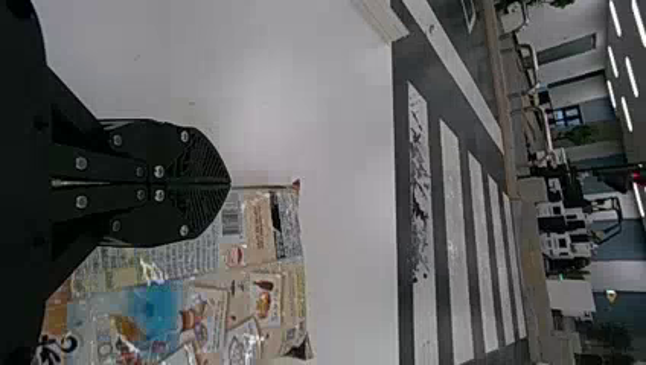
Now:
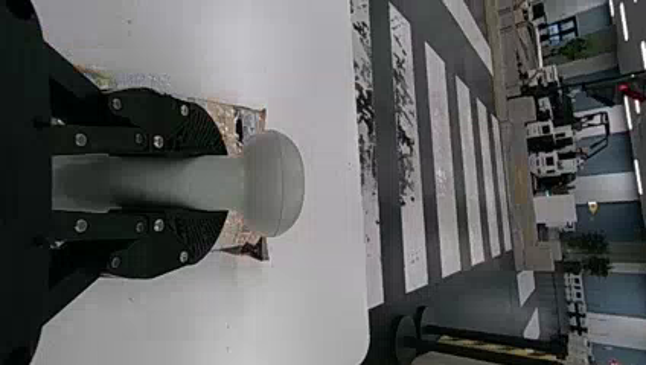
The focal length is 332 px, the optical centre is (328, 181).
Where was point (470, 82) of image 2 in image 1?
[481, 159]
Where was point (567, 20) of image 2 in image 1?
[571, 108]
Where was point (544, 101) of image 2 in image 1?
[554, 182]
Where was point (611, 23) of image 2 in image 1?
[614, 114]
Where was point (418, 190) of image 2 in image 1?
[430, 267]
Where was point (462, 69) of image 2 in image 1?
[474, 147]
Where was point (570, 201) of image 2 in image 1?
[586, 287]
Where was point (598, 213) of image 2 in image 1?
[617, 303]
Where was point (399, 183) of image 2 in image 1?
[413, 258]
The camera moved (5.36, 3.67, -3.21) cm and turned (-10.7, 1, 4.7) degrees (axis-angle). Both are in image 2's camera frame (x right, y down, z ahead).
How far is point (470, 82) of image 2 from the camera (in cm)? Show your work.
Same point in image 1: (481, 159)
Lens distortion: small
Without the rotation = (481, 159) rotated by (10.7, -1, -4.7) degrees = (474, 83)
Disparity in x = 474 − 470 = 4 px, too small to triangulate
Depth by eye ≈ 450.1 cm
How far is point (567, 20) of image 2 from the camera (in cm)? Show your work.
Same point in image 1: (571, 108)
Lens distortion: small
Without the rotation = (571, 108) rotated by (10.7, -1, -4.7) degrees = (568, 20)
Disparity in x = 568 − 567 = 1 px, too small to triangulate
Depth by eye ≈ 1283.4 cm
